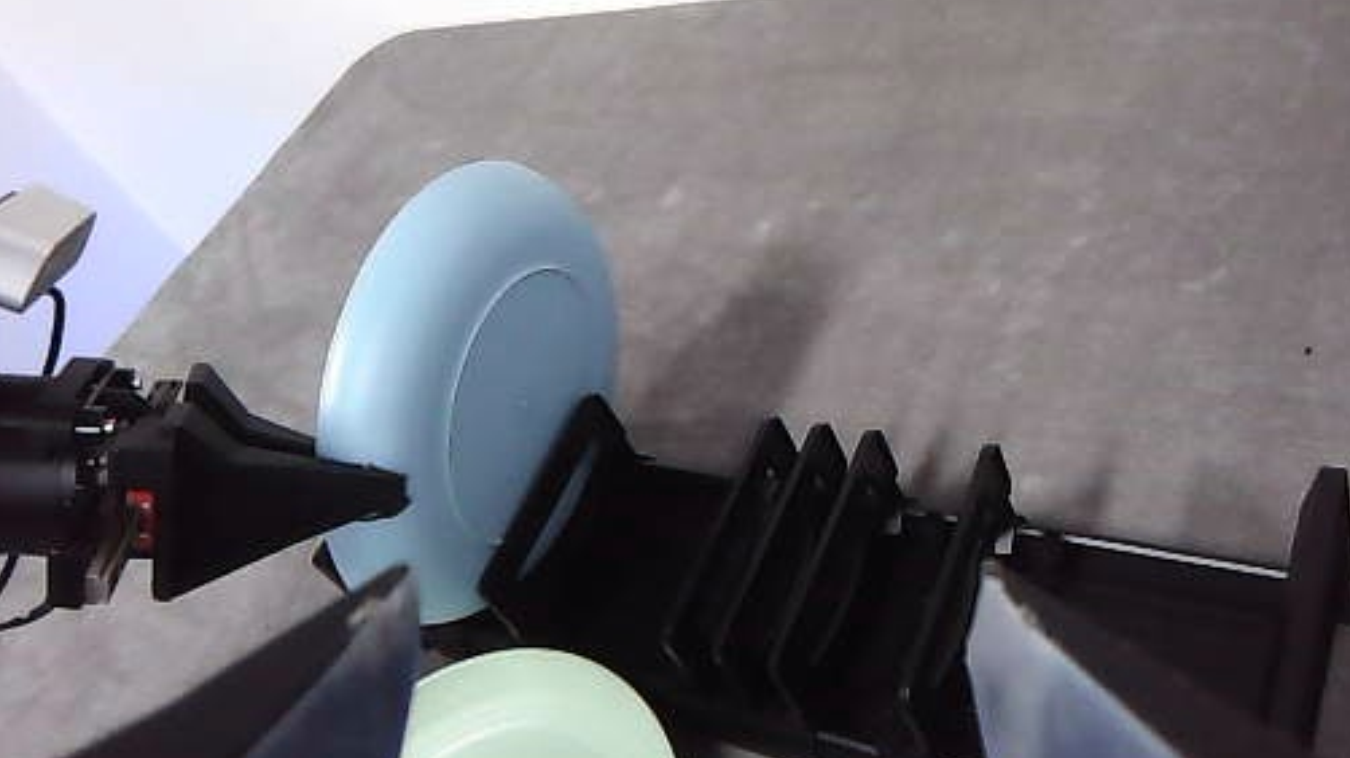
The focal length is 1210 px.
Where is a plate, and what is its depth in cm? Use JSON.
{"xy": [477, 326], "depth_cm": 47.6}
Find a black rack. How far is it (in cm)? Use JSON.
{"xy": [781, 606], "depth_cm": 44.3}
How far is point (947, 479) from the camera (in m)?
0.534
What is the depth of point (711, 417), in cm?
61.9
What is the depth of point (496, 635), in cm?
55.2
